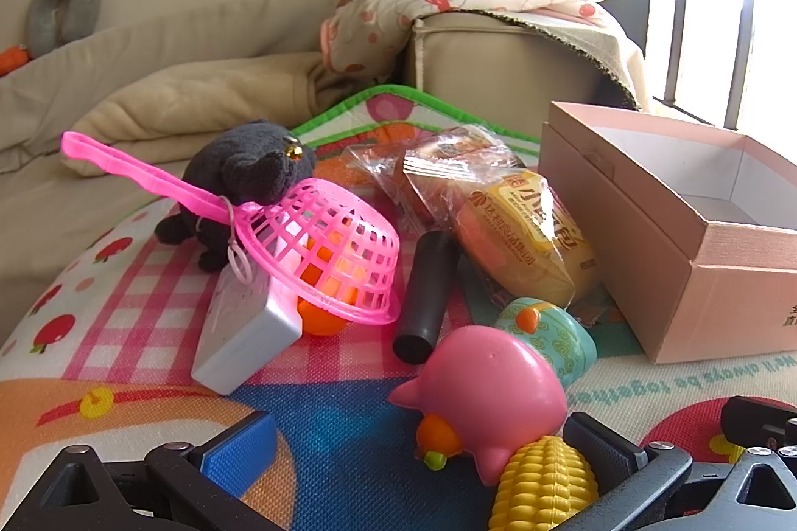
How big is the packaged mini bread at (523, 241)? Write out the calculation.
Real size ≈ 6.2 cm
Opposite edges: (485, 187), (568, 305)
Apparent size = √((568 - 485)² + (305 - 187)²) = 144 px
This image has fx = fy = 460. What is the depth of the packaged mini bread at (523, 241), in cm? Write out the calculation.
Depth = focal length × real size / apparent size = 460 × 6.2 / 144 = 19.8 cm
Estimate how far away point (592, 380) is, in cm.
17.4
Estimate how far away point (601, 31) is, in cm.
36.7
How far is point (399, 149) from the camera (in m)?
0.262
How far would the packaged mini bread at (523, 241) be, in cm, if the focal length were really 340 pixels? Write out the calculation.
Depth = focal length × real size / apparent size = 340 × 6.2 / 144 = 14.6 cm
